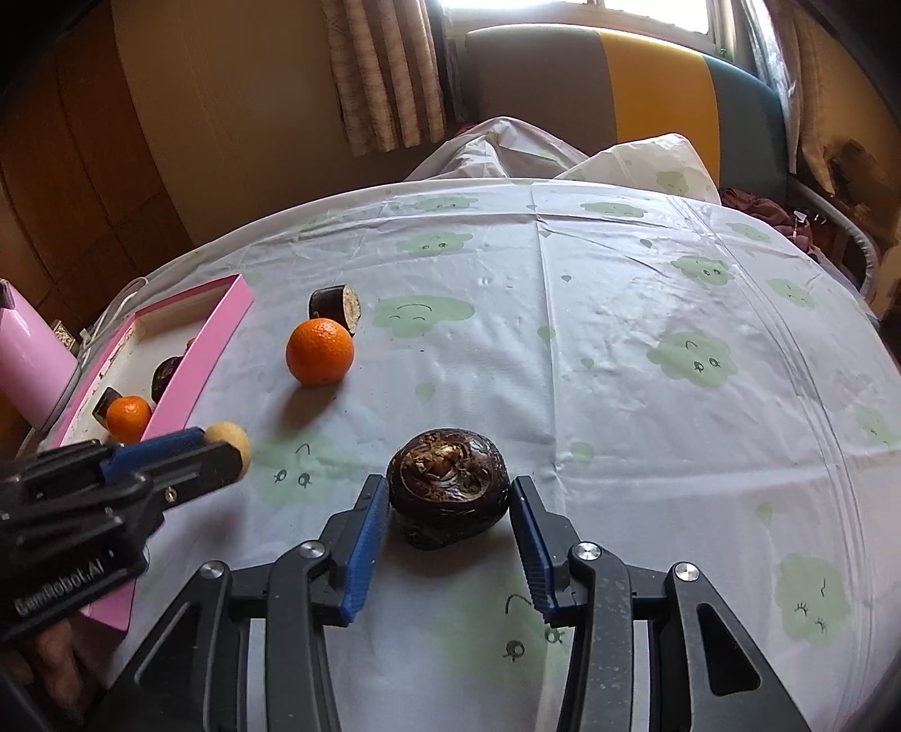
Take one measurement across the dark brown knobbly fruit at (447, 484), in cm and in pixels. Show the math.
Physical size ≈ 4.2 cm
Endpoints: (428, 431), (467, 537)
Size in the image = √((467 − 428)² + (537 − 431)²) = 113 px
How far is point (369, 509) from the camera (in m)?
0.098
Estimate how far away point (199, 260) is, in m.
0.373
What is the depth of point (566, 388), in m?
0.166
